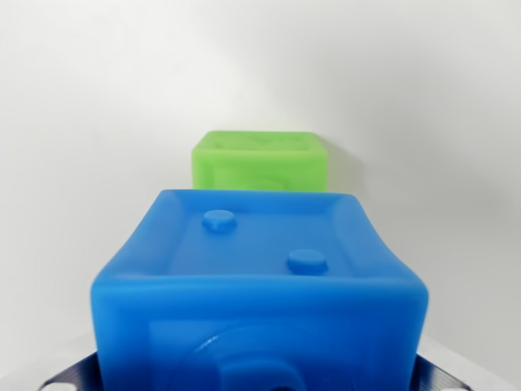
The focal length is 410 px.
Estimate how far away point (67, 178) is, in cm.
21.6
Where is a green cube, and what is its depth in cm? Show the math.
Location: (232, 160)
Edge pixels: (192, 159), (326, 162)
Apparent span = √((326 - 192)² + (162 - 159)²) = 134 px
Real span ≈ 5.3 cm
Depth = focal length · real span / apparent span = 410 · 5.3 / 134 = 16.2 cm
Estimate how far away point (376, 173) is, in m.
0.215
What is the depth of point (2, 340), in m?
0.243
